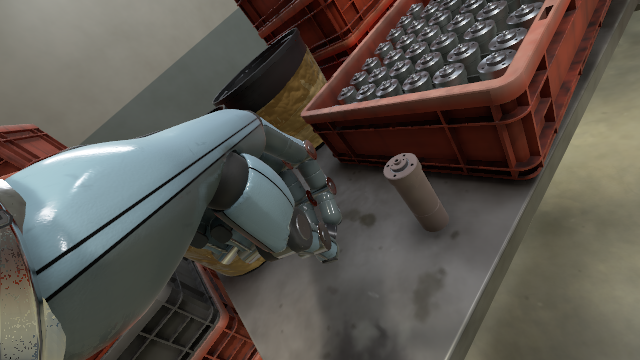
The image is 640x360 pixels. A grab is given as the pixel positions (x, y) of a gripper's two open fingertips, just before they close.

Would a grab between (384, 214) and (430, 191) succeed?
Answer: No

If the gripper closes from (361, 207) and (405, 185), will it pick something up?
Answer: No

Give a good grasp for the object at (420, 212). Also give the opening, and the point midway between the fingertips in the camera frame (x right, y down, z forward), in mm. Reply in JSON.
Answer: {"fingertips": [[385, 195], [436, 166]], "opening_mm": 54, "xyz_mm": [87, 2, 257]}

